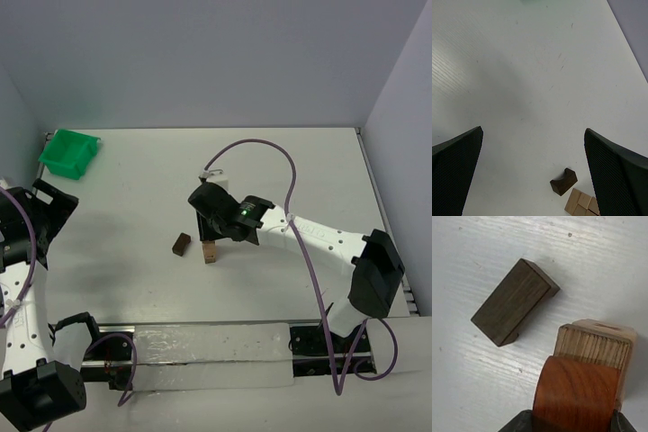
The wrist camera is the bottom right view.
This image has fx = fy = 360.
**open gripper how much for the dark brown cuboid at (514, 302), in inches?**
1.2 in

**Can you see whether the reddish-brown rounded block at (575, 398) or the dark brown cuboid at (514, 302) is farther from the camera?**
the dark brown cuboid

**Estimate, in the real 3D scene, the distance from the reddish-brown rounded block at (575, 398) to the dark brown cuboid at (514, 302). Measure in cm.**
13.9 cm

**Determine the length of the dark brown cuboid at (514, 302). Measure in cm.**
6.2 cm

